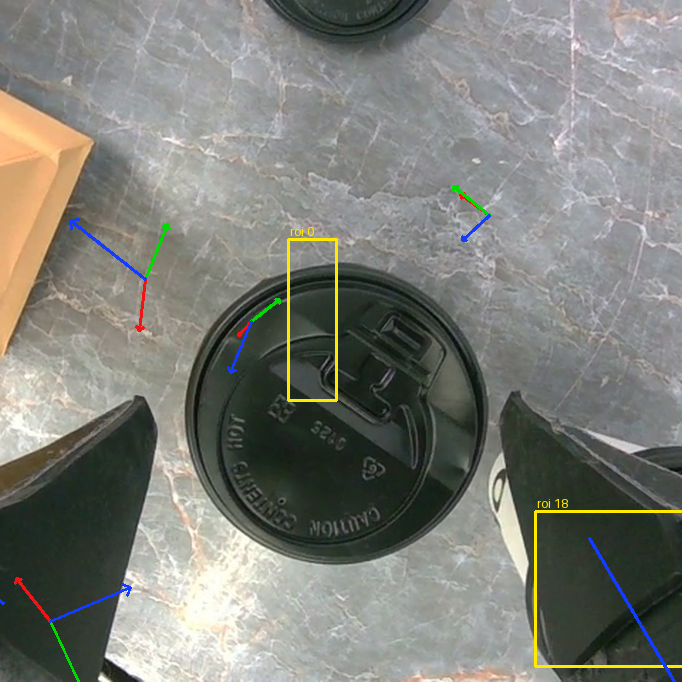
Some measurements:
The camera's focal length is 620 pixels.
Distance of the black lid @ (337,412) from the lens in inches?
About 7.0 inches
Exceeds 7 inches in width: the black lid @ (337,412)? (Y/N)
N
